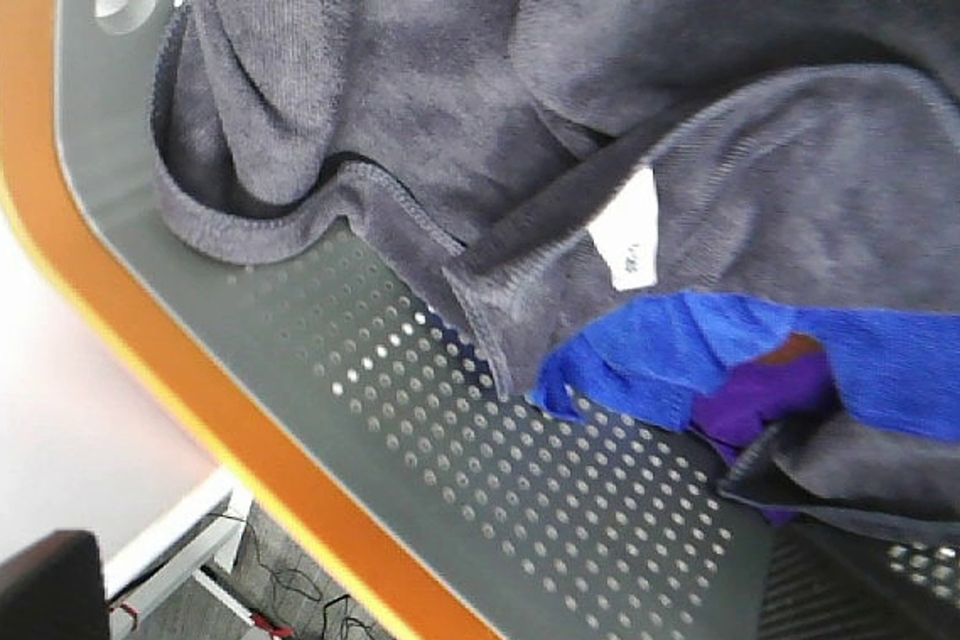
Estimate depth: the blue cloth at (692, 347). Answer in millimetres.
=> 329 mm
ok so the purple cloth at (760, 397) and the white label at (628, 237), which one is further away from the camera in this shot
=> the purple cloth
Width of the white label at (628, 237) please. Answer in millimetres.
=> 21 mm
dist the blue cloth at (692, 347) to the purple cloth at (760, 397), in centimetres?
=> 5.5 cm
